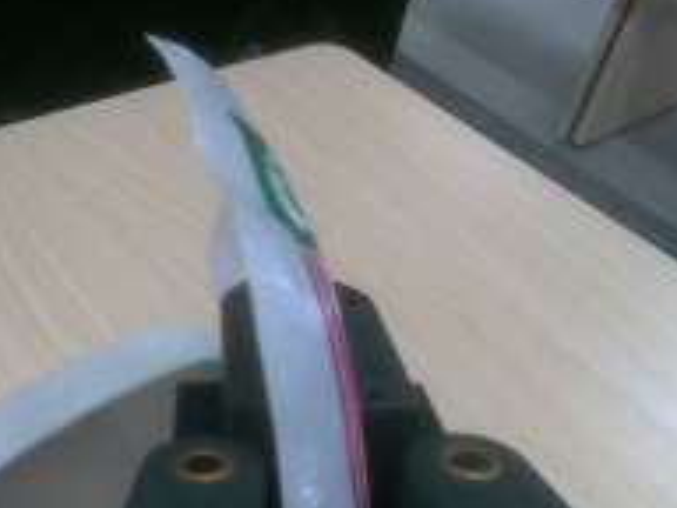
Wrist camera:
Query: Any idea how far the spot at pixel (121, 432) is from the spot at pixel (551, 231), in inches? Roughly is fine.
Result: 16 inches
Query: Depth check: is the spot at pixel (551, 231) in front of the spot at pixel (234, 488) from the camera's point of view? Write 1 for yes and 0 for no.
Result: 0
Query: Who's closer to the camera, the spot at pixel (456, 315) or the spot at pixel (8, 478)?
Result: the spot at pixel (8, 478)
Query: Which has more distance from the camera: the spot at pixel (340, 178) or the spot at pixel (121, 432)?
Result: the spot at pixel (340, 178)
Query: How far is the spot at pixel (8, 478) away from the spot at pixel (456, 315), in inches? Roughly is fine.
Result: 13 inches
Query: How much distance separates the camera from the spot at pixel (484, 308), in inches? Roughly is fine.
Result: 17 inches
